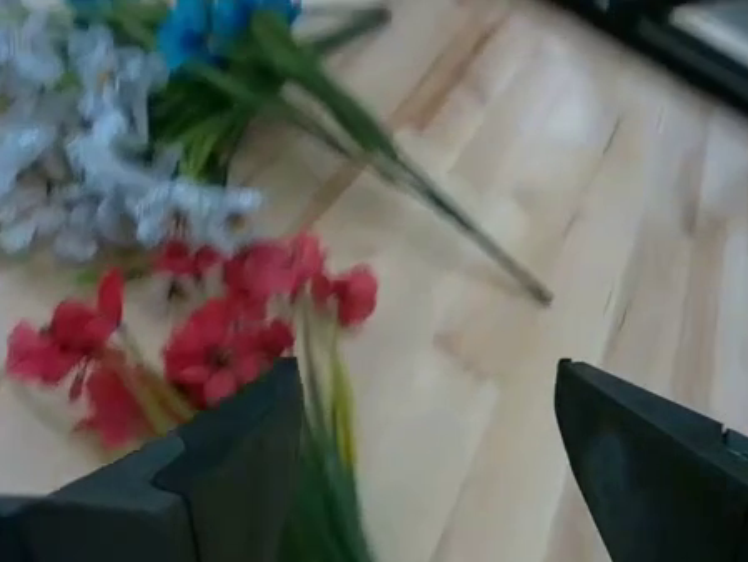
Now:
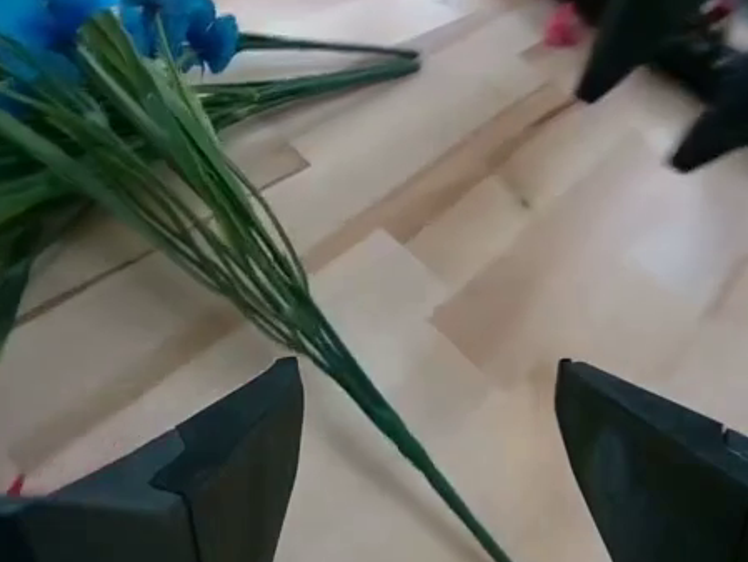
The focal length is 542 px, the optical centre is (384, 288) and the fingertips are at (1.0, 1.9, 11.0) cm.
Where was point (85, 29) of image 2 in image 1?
[257, 16]
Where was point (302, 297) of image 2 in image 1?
[391, 152]
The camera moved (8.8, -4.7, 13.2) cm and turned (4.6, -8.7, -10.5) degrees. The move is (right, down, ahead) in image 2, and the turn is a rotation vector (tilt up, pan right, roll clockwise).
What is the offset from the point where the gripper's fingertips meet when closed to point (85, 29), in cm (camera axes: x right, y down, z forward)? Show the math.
Same point in image 1: (257, 16)
Lens distortion: small
Corrected for the turn = (257, 16) rotated by (-4.6, 8.7, 10.5) degrees = (389, 62)
Disparity in x = 389 - 85 = 304 px
Pixels from centre = 389 - 384 = 5 px
Depth = (focal length × move right - pixels from centre × move ahead) / disparity = (542 × 8.8 - 5 × 13.2) / 304 = (4769.6 - 66) / 304 = 4703.6 / 304 = 15.5 cm
Right of the camera ≈ -8.7 cm
Down from the camera ≈ -7.5 cm
Offset = (right, down, depth) - fingertips = (-8.7, -7.5, 15.5) - (1.0, 1.9, 11.0) = (-9.7, -9.4, 4.5) cm
Would closing now pinch that exact spot? no
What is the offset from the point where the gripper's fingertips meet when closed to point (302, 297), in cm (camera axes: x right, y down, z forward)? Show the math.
Same point in image 1: (391, 152)
Lens distortion: small
Corrected for the turn = (391, 152) rotated by (-4.6, 8.7, 10.5) degrees = (494, 206)
Disparity in x = 494 - 302 = 192 px
Pixels from centre = 494 - 384 = 110 px
Depth = (focal length × move right - pixels from centre × move ahead) / disparity = (542 × 8.8 - 110 × 13.2) / 192 = (4769.6 - 1452) / 192 = 3317.6 / 192 = 17.3 cm
Right of the camera = (x - centre x) × depth / focal length = (302 - 384) × 17.3 / 542 = -2.6 cm
Down from the camera = (y - centre y) × depth / focal length = (297 - 288) × 17.3 / 542 = 0.3 cm
Offset = (right, down, depth) - fingertips = (-2.6, 0.3, 17.3) - (1.0, 1.9, 11.0) = (-3.6, -1.6, 6.3) cm
Would closing now pinch that exact spot? no
